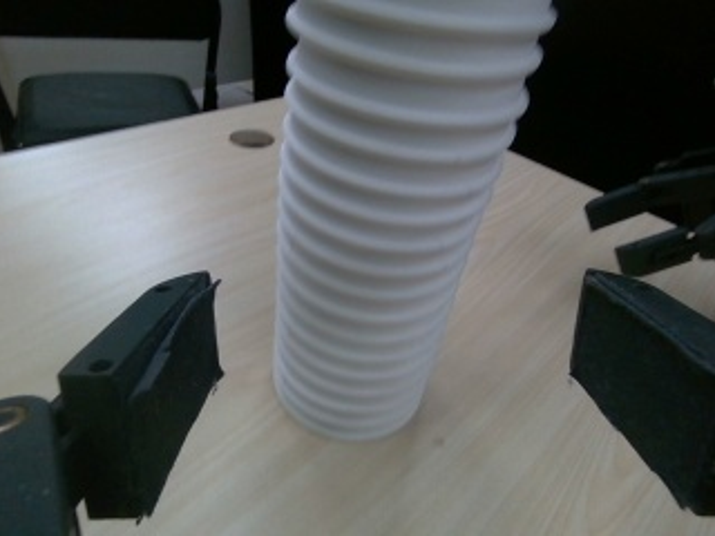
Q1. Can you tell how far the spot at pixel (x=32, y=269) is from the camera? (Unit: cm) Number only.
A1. 32.1

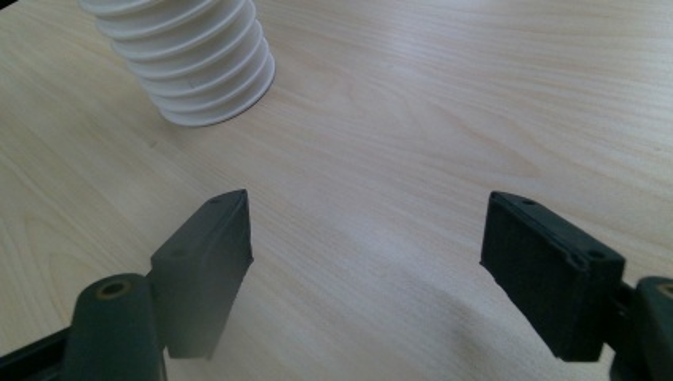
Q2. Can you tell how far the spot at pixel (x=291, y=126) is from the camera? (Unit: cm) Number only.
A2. 20.6

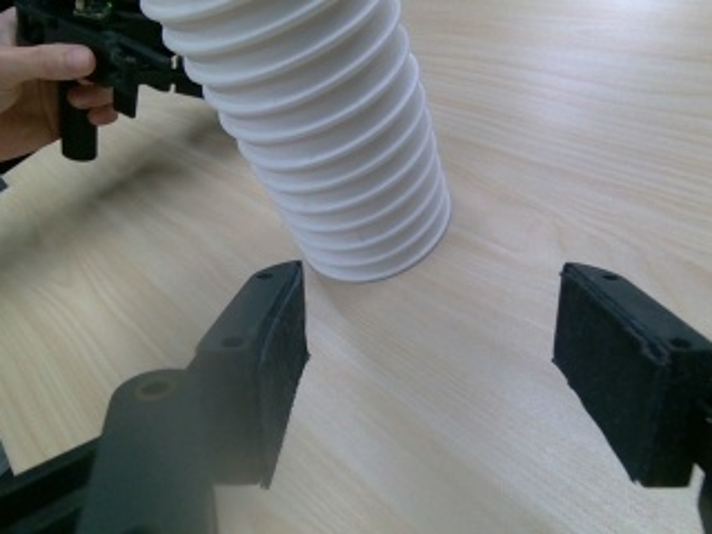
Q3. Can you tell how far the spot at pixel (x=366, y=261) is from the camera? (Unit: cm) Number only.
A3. 23.3

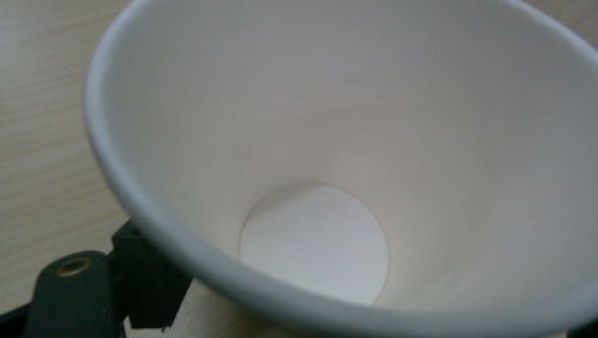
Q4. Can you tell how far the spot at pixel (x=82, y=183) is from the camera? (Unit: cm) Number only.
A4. 13.6

